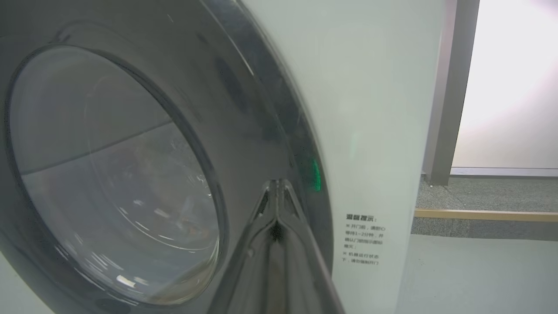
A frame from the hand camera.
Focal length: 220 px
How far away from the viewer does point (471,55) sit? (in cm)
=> Point (471,55) sits about 72.9 centimeters away.
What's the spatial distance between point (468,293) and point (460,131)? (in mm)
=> 638 millimeters
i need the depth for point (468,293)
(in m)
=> About 0.584 meters.
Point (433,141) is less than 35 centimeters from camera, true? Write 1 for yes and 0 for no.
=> 0
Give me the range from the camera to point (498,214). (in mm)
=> 726 millimeters or so.
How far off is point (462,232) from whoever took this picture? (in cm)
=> Around 78.4 centimeters.
